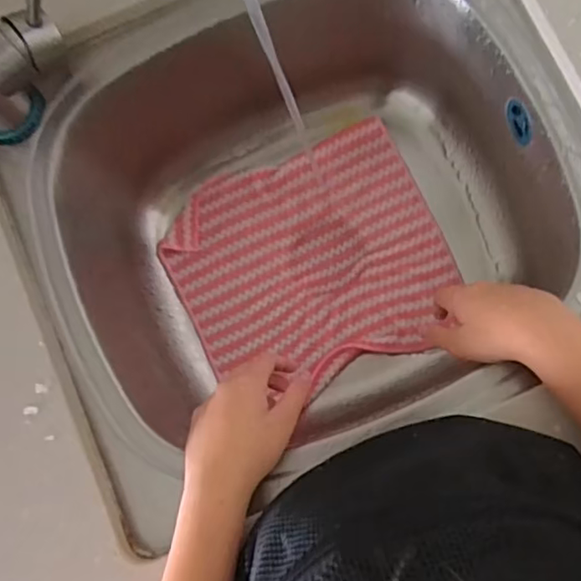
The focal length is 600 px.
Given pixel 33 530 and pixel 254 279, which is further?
pixel 254 279

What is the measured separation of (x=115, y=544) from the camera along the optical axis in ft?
1.30

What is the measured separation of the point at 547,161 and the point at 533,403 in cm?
19.7

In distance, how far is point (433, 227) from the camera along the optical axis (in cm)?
59.1

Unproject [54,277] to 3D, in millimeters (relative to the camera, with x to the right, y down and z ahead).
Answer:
(-174, -8, 469)

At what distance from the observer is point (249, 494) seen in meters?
0.38

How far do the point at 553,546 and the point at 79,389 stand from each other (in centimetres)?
33.0

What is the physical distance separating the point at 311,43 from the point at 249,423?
12.95 inches

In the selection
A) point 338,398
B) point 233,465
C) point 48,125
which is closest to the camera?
point 233,465

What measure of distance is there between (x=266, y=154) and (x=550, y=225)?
290 millimetres

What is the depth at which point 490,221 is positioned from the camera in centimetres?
58.2

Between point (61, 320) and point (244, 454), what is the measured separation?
174 millimetres

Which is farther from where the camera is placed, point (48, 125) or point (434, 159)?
point (434, 159)

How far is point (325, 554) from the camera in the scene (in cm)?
26.9

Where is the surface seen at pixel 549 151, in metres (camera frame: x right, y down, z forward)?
(0.201, -0.108, 0.451)

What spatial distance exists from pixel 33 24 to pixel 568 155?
1.271 feet

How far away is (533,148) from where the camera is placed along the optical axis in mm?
473

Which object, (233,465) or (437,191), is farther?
(437,191)

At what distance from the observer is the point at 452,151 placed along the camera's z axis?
598 mm

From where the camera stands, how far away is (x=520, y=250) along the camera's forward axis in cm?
54.7

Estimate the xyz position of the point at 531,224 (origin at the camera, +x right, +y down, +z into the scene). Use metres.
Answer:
(0.215, -0.058, 0.517)

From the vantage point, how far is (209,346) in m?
0.60

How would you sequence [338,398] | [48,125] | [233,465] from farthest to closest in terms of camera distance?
1. [338,398]
2. [48,125]
3. [233,465]
